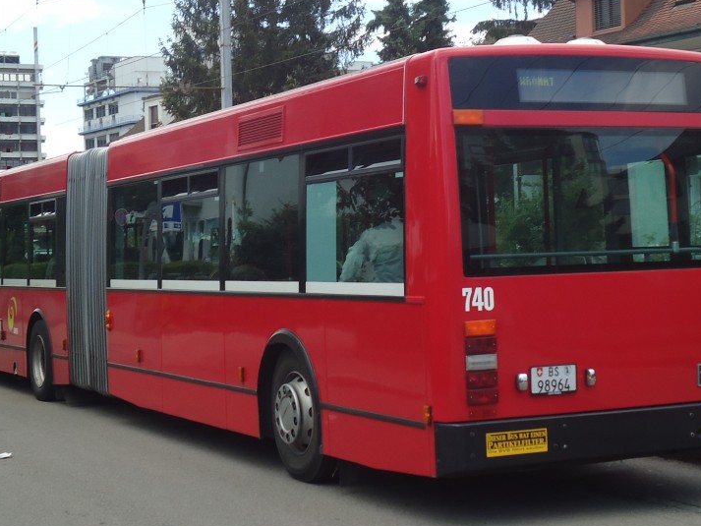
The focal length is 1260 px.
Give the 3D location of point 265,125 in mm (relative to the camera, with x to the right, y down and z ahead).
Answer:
(-643, -1047, 9575)

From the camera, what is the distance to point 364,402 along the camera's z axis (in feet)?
26.4

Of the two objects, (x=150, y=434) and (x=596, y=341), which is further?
(x=150, y=434)

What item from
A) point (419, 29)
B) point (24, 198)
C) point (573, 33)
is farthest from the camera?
point (419, 29)

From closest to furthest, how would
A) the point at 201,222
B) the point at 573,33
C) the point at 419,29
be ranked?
1. the point at 201,222
2. the point at 573,33
3. the point at 419,29

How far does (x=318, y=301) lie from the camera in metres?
8.63

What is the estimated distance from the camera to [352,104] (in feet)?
27.1

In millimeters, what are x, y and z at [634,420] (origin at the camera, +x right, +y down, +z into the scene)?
(1711, 947, 7590)

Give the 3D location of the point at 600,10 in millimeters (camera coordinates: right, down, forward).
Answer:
(7332, -7419, 36833)

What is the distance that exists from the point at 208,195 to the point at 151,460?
226 cm

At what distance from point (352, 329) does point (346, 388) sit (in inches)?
16.0

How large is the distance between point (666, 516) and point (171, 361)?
525 centimetres

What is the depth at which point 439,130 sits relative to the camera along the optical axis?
24.0ft

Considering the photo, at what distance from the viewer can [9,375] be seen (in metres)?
19.1

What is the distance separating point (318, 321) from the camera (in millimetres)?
8634

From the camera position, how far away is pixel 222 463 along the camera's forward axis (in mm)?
10223

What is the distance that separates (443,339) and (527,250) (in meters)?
0.76

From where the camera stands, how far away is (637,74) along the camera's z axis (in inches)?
310

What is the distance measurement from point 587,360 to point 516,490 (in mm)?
1448

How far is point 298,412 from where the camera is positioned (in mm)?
8951

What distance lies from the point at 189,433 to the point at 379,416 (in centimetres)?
481

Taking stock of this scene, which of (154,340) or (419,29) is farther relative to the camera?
(419,29)
